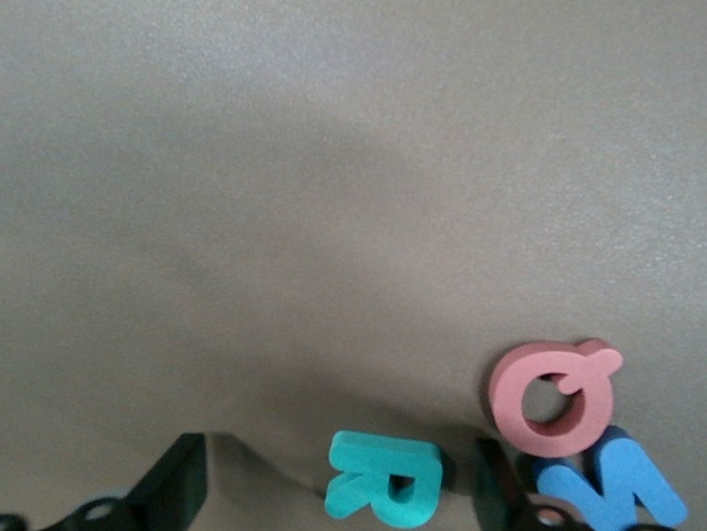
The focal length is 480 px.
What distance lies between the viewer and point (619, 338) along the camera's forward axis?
0.433 ft

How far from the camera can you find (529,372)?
0.426 ft

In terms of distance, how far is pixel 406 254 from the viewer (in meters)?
0.136

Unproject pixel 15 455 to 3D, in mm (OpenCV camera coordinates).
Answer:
(-114, 64, 163)

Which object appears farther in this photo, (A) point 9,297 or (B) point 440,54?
(A) point 9,297

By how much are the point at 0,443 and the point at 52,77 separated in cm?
12.0

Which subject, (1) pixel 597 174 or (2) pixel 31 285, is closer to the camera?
(1) pixel 597 174

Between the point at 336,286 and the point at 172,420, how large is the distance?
70 millimetres

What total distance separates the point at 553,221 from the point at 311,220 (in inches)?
2.65

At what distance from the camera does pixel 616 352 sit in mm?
126

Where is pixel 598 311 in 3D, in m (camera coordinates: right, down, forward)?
(0.069, 0.013, 0.132)

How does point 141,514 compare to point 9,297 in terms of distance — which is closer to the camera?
point 141,514

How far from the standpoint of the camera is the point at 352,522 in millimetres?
151

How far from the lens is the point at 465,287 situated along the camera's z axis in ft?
0.445

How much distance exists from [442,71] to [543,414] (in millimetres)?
101

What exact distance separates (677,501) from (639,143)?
100 millimetres

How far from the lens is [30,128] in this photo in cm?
14.5

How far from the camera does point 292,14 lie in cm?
13.1

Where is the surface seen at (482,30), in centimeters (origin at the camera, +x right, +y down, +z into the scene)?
(3.4, -6.1, 12.6)

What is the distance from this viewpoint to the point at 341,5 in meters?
0.129
